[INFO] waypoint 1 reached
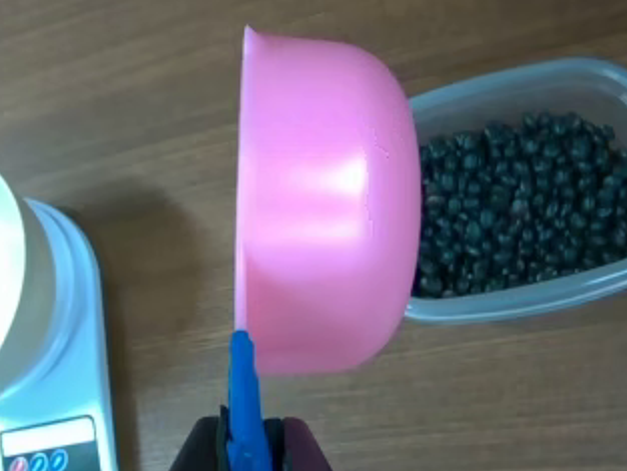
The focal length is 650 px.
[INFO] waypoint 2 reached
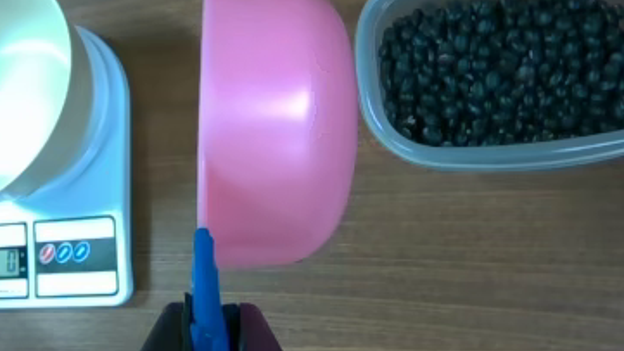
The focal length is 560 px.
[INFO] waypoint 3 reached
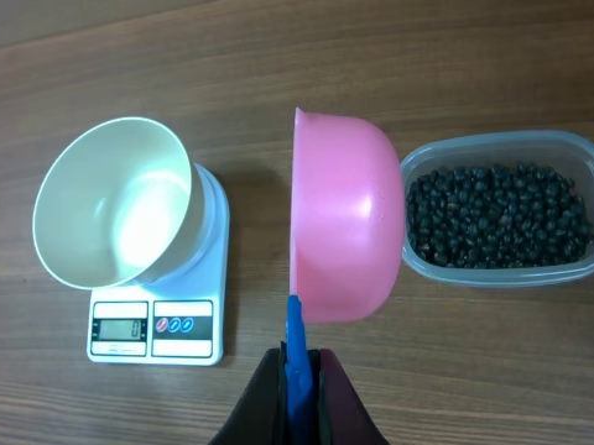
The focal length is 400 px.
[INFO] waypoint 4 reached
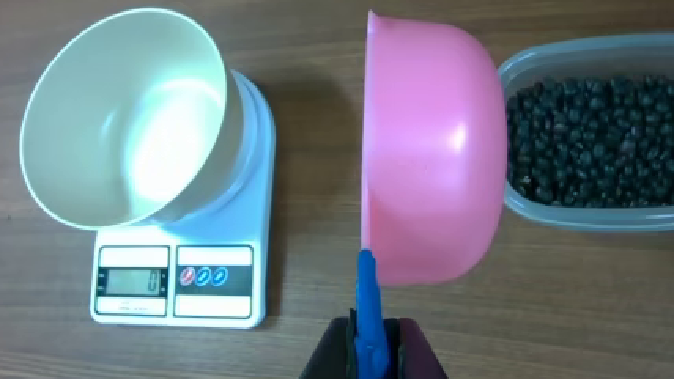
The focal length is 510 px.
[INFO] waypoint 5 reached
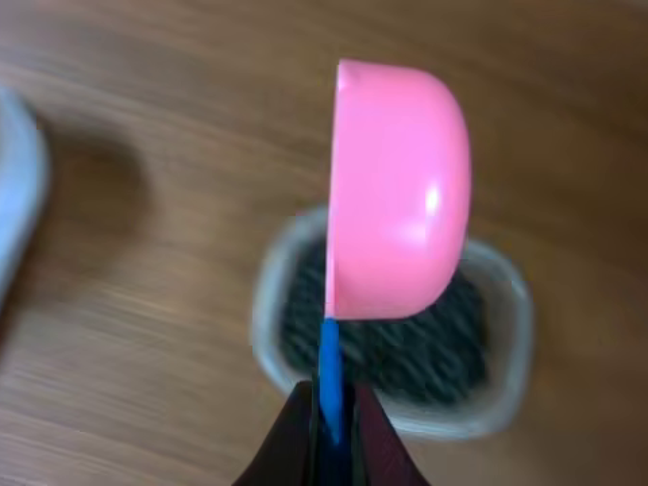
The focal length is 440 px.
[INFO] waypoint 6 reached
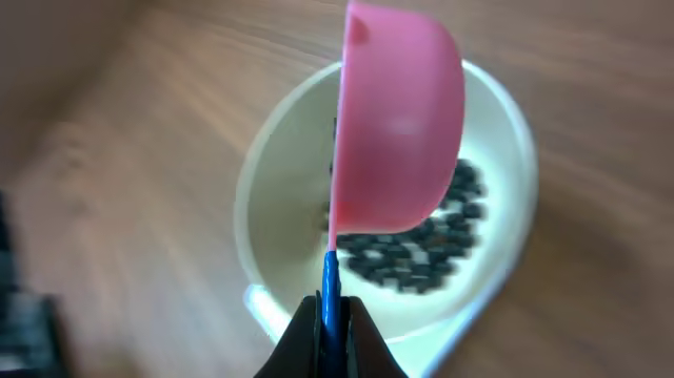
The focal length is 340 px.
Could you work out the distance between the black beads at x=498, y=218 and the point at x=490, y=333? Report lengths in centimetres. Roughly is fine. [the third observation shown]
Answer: 10 centimetres
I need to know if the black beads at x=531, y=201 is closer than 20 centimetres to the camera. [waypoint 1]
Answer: no
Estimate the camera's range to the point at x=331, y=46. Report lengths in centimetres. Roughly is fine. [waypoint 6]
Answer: 38 centimetres
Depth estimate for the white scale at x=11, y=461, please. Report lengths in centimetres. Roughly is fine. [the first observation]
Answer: 39 centimetres
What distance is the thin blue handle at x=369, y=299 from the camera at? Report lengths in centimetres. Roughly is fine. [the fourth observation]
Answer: 9 centimetres
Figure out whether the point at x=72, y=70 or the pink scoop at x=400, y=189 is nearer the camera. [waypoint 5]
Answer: the pink scoop at x=400, y=189
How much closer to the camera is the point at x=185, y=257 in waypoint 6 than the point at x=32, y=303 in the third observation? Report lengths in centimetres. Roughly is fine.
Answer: 9 centimetres
